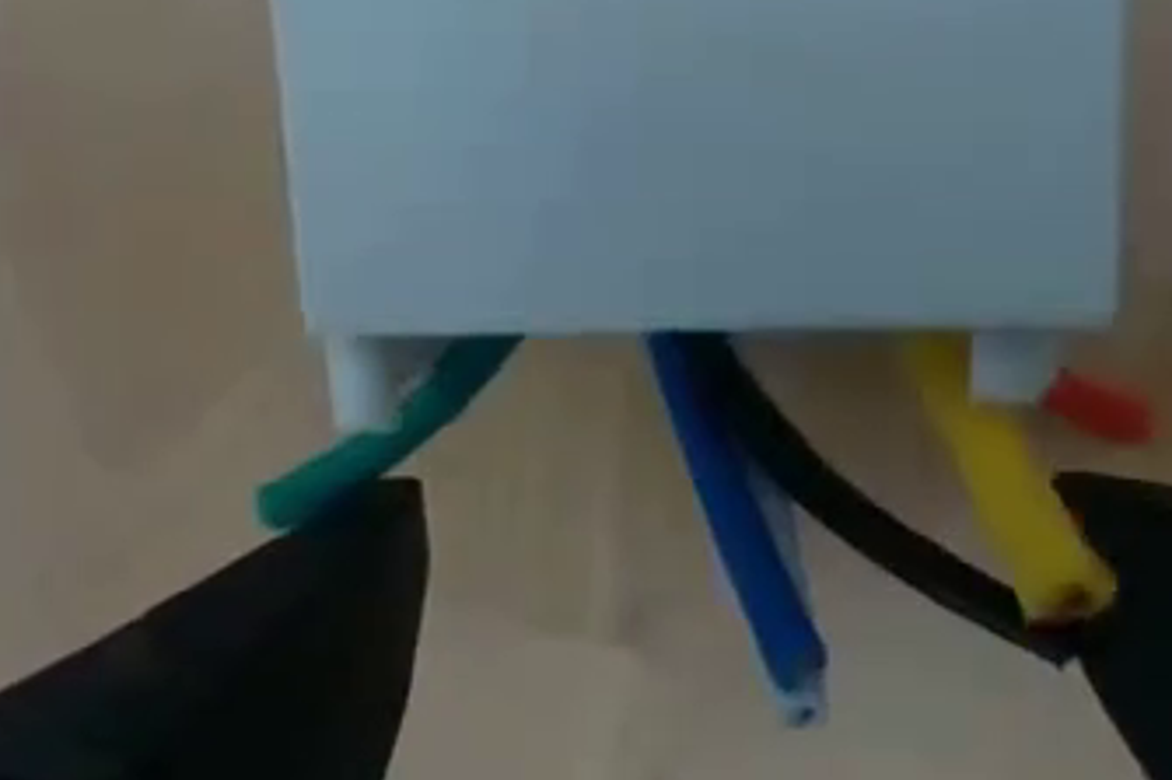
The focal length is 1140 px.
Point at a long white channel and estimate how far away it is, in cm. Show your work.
Location: (690, 15)
Opposite edges: (274, 15), (1124, 15)
Span in pixels = 1124 - 274 = 850 px
Physical span ≈ 5.2 cm
Depth = focal length · physical span / span in pixels = 1140 · 5.2 / 850 = 7.0 cm
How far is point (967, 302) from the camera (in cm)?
7.1
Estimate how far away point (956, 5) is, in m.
0.068
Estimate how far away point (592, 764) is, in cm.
13.3
